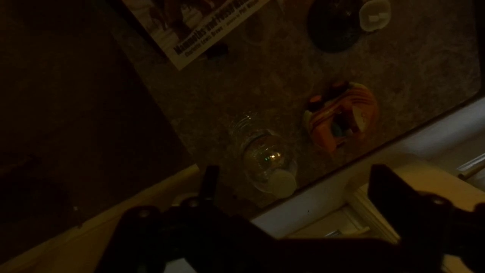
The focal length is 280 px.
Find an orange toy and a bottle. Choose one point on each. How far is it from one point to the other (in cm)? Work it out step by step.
Orange toy: pixel (339, 120), depth ≈ 42.3 cm
Bottle: pixel (263, 150), depth ≈ 31.3 cm
Offset across the image ≈ 13.0 cm
Depth offset = 42.3 − 31.3 = 11.0 cm
Straight-line distance = √(offset across the image² + depth offset²) = √(13.0² + 11.0²) = 17.0 cm
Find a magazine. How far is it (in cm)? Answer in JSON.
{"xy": [186, 24], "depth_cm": 33.3}
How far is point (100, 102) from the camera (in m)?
0.911
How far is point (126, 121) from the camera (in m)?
0.945
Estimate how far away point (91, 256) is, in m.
0.846
